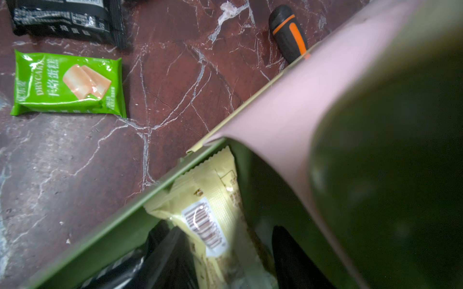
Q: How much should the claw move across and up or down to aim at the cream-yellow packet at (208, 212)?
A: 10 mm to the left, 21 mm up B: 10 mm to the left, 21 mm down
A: A
